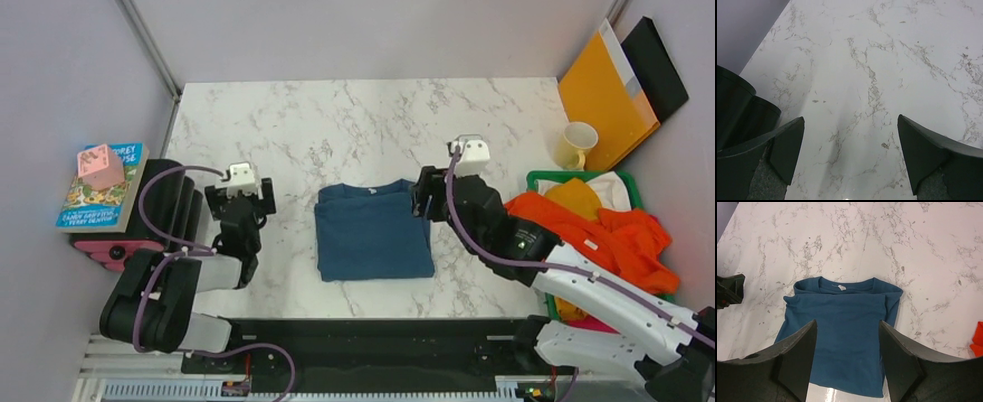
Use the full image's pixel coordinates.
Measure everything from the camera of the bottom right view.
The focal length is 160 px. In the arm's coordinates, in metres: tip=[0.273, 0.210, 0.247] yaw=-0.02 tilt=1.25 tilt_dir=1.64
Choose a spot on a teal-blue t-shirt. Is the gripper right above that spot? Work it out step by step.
Teal-blue t-shirt: at (841, 306)
Going straight down, the gripper lands at: (873, 347)
Gap right in the image ≈ -0.070 m
Gap up in the image ≈ 0.099 m
Image right, in the arm's axes = (cos(yaw), sin(yaw)) = (cos(-0.02), sin(-0.02)) = (1.000, -0.020)
Image up, in the arm's axes = (-sin(yaw), cos(yaw)) = (0.020, 1.000)
Move = gap right * image right + gap up * image up = -0.070 * (1.000, -0.020) + 0.099 * (0.020, 1.000) = (-0.068, 0.100) m
New position = tip + move = (0.273, 0.210) + (-0.068, 0.100) = (0.205, 0.310) m
Length of the move = sqrt((-0.068)^2 + 0.100^2) = 0.121 m
Lined up (within 0.02 m)? 0.121 >= 0.02, so no
